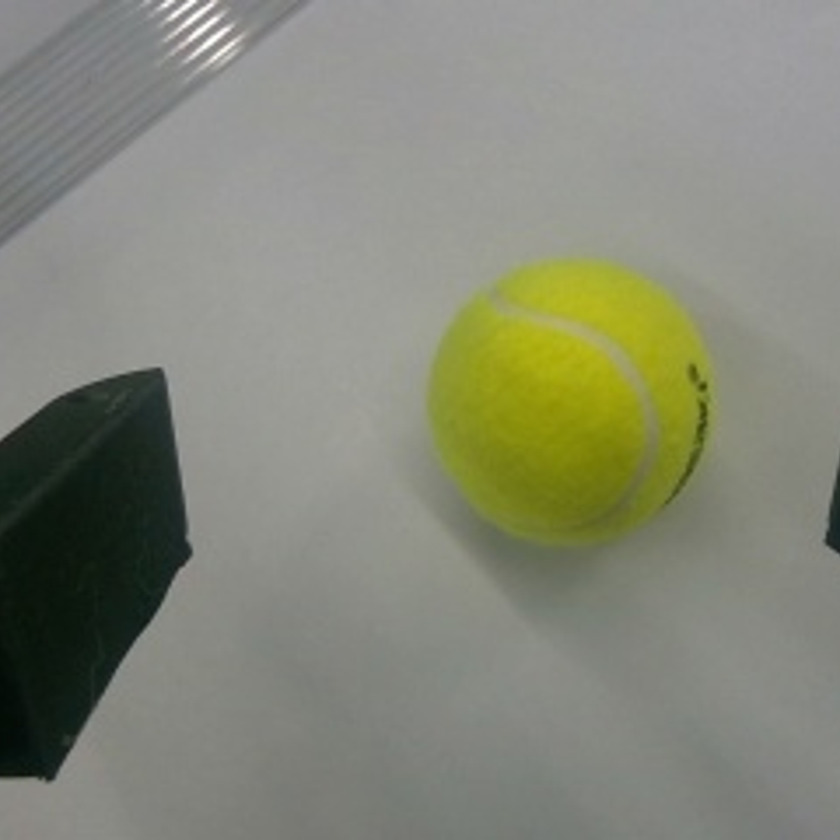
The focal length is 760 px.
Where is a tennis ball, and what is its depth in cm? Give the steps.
Position in the image: (572, 376)
Edges: (469, 501), (670, 300)
Apparent size = √((670 − 469)² + (501 − 300)²) = 284 px
True size ≈ 6.1 cm
Depth = focal length × true size ÷ apparent size = 760 × 6.1 ÷ 284 = 16.3 cm
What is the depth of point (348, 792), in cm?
18.8
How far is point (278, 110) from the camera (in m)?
0.301
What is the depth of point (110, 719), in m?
0.210
